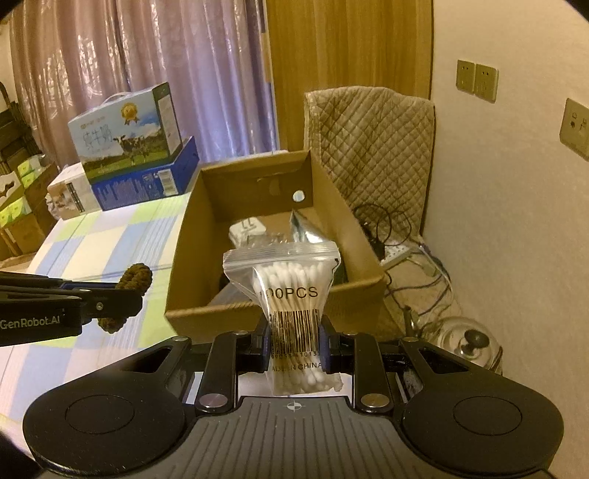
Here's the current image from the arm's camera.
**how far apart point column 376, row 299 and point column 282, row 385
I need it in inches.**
About 6.4 in, straight-line.

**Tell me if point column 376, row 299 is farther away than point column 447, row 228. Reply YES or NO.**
NO

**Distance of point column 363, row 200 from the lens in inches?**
About 34.4 in.

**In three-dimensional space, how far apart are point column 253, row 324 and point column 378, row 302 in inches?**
About 4.9 in.

